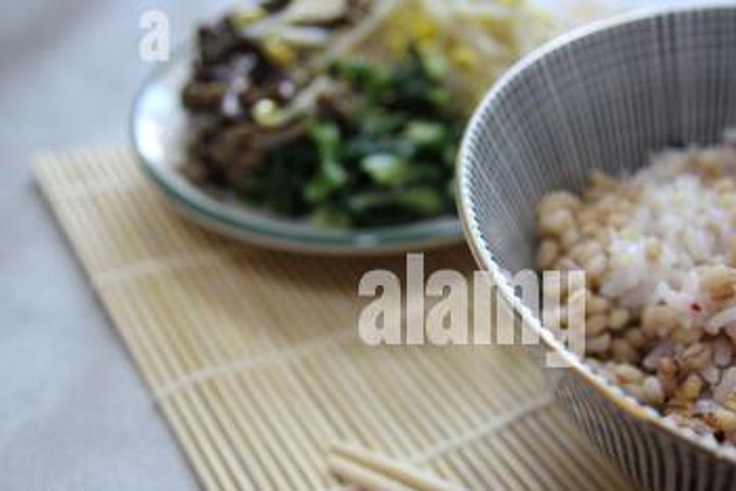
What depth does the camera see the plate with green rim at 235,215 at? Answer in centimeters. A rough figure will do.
46 cm
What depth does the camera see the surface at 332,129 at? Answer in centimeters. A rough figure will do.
48 cm
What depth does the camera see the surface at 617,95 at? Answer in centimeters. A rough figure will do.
43 cm
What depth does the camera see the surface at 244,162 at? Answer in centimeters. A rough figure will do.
47 cm
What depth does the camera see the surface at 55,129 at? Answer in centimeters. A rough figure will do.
54 cm
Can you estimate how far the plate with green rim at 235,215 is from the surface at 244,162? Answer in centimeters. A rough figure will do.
2 cm
